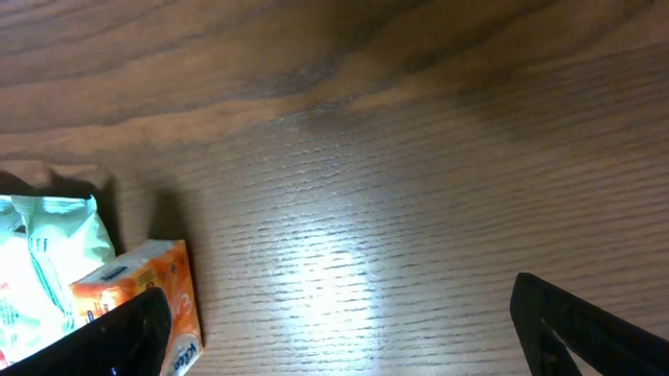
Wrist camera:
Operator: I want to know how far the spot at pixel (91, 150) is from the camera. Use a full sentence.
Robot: Measured from the camera, the spot at pixel (91, 150) is 7.1 in away.
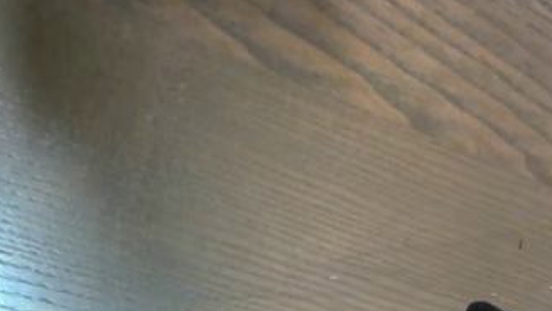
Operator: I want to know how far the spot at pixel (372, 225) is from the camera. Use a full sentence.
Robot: Measured from the camera, the spot at pixel (372, 225) is 11.2 in away.
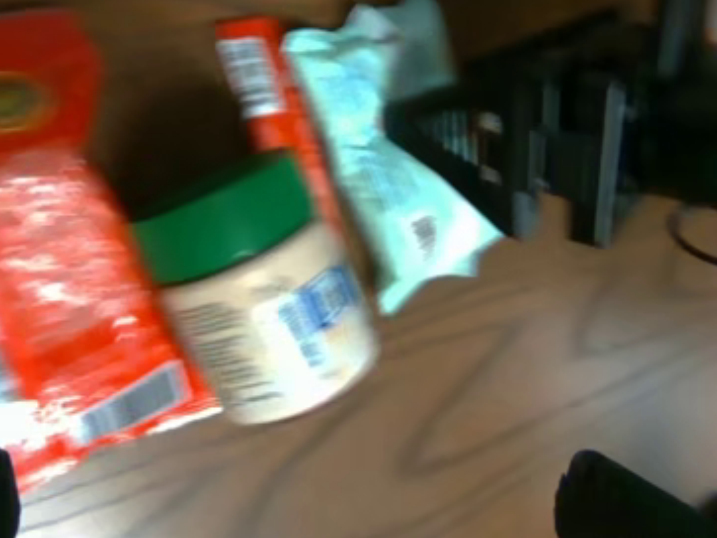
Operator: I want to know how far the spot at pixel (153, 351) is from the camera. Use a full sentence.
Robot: Measured from the camera, the spot at pixel (153, 351) is 8.4 in away.
